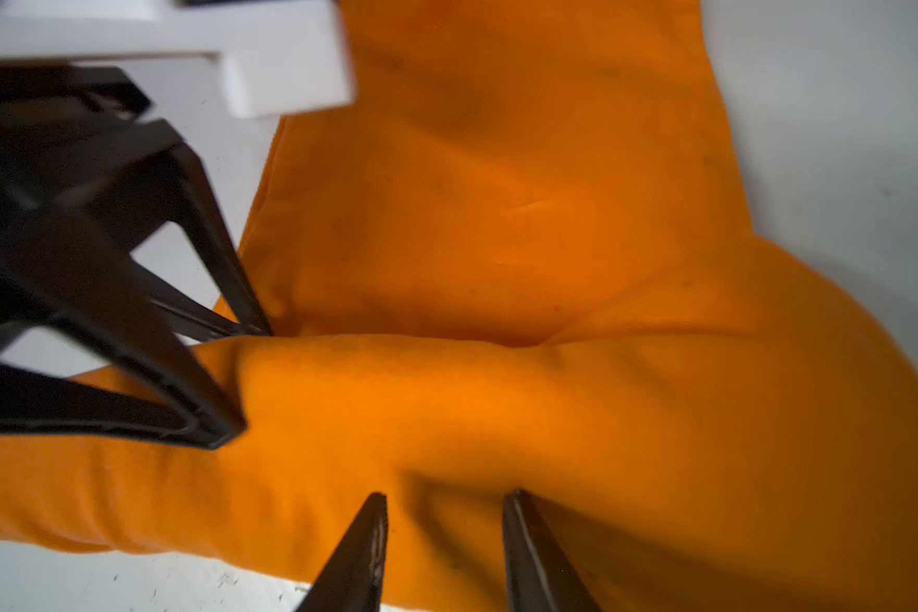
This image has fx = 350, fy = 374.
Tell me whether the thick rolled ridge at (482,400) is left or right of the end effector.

right

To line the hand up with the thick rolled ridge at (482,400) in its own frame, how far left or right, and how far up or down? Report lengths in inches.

0.4in to the right and 0.8in up

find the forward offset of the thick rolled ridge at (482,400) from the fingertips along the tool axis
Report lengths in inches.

0.7in

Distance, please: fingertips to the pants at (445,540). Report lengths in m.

0.012m

